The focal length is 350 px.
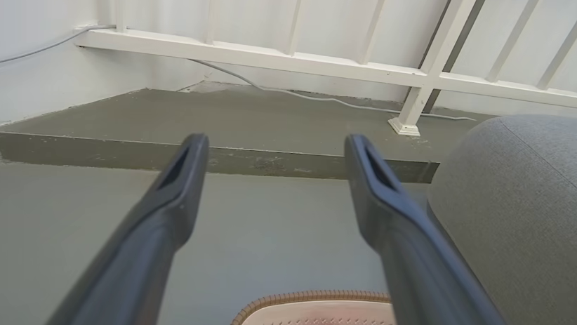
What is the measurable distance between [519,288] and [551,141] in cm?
22.6

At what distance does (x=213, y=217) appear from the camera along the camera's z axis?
68.2cm

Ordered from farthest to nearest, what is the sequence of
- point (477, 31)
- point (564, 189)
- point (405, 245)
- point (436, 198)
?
point (477, 31), point (436, 198), point (564, 189), point (405, 245)

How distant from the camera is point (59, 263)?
0.533 meters

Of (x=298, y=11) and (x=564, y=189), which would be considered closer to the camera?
(x=564, y=189)

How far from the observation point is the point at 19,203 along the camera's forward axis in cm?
59.2

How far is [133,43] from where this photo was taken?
680mm

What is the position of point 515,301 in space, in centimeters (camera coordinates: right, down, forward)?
(32.5, 19.9, 52.7)

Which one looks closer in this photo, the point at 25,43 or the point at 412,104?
the point at 25,43

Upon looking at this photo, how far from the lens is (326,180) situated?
85.4 cm

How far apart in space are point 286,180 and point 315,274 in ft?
0.790

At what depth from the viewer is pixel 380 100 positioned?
1110mm

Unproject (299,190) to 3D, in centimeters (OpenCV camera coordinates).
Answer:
(2.4, 6.3, 80.2)

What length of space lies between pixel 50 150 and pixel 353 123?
735mm

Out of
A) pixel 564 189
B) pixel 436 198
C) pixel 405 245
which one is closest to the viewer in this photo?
pixel 405 245

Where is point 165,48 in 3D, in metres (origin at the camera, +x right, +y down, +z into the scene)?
(-0.266, -0.247, 0.704)

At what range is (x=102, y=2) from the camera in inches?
25.38

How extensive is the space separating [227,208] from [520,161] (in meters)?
0.516

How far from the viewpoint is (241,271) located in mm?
611

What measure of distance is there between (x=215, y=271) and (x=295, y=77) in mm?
623

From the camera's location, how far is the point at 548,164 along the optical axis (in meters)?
0.519

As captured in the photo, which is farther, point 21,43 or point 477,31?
point 477,31

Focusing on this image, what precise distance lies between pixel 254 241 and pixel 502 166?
44.0 cm
